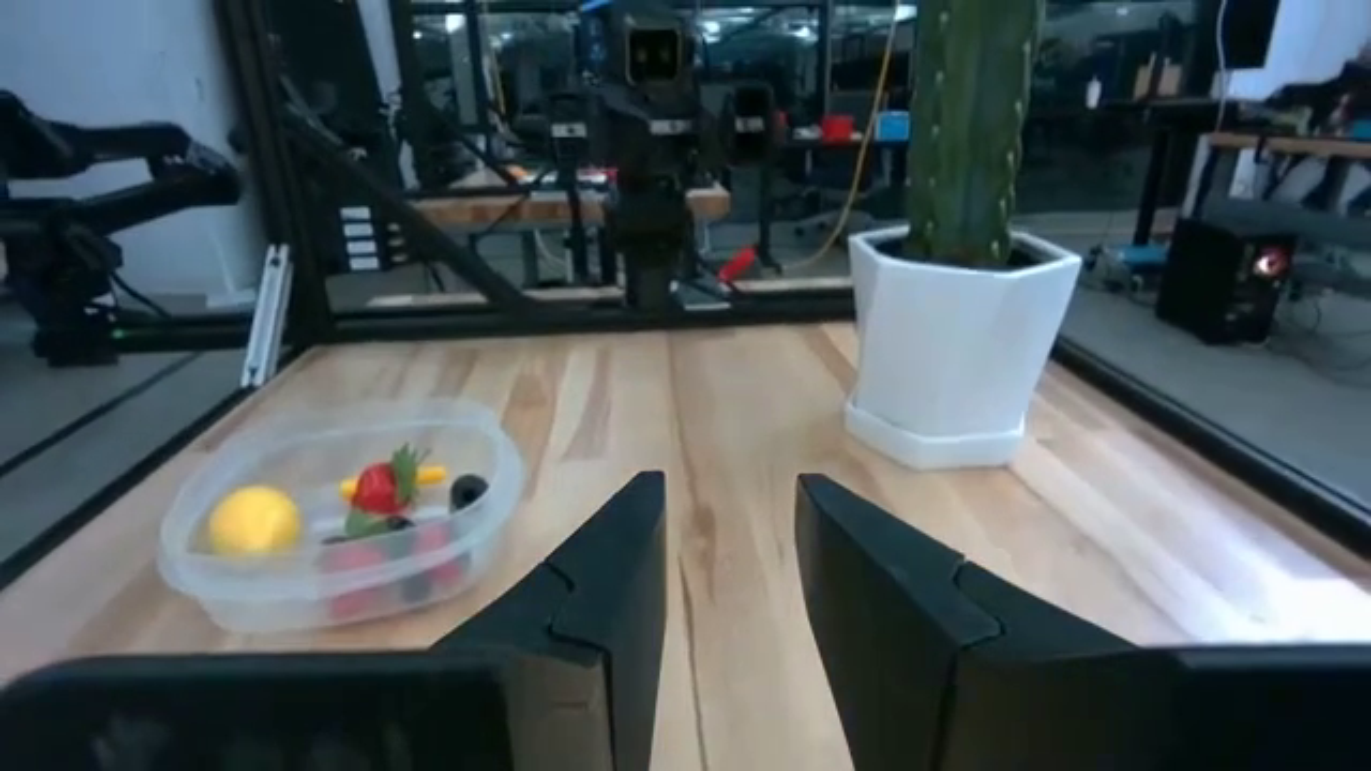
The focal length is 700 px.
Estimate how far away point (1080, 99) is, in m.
4.06
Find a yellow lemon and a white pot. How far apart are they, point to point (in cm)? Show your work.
Yellow lemon: at (253, 517), depth ≈ 36.2 cm
White pot: at (958, 324), depth ≈ 42.4 cm
Difference across the image ≈ 40.5 cm
Depth difference = 42.4 − 36.2 = 6.2 cm
Straight-line distance = √(difference across the image² + depth difference²) = √(40.5² + 6.2²) = 41.0 cm
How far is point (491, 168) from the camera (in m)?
1.99
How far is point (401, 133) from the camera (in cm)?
213.0
